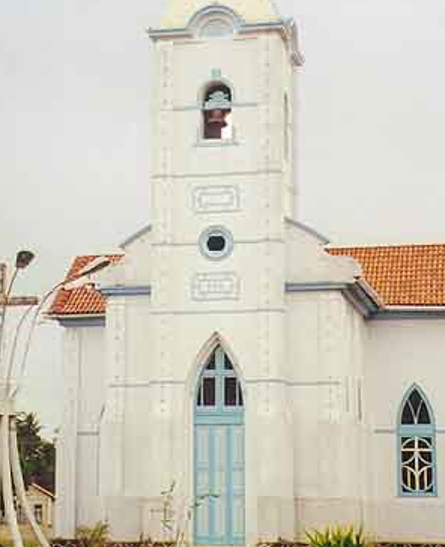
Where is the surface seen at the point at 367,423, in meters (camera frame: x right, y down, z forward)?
(3.35, 3.46, 31.53)

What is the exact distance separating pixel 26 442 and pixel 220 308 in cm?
3782

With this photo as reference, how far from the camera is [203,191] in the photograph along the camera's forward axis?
29592 mm

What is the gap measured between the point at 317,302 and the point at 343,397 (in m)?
2.10

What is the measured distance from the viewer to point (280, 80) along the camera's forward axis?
2965 centimetres

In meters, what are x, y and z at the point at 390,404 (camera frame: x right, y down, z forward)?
(3.91, 3.07, 31.87)

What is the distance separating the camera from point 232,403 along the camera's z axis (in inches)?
1143

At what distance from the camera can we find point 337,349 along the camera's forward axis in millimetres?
28928

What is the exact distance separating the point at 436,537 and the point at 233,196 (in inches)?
362

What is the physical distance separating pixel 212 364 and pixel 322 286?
9.49 feet

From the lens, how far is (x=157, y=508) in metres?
28.5

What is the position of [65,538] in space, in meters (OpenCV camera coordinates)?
(-3.59, 6.06, 30.98)

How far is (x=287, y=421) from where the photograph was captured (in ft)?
93.7

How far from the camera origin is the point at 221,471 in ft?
94.2

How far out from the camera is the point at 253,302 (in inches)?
1140

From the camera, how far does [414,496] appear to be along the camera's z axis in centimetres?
3147

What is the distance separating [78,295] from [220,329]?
528 cm

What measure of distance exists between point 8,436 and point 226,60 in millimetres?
14817
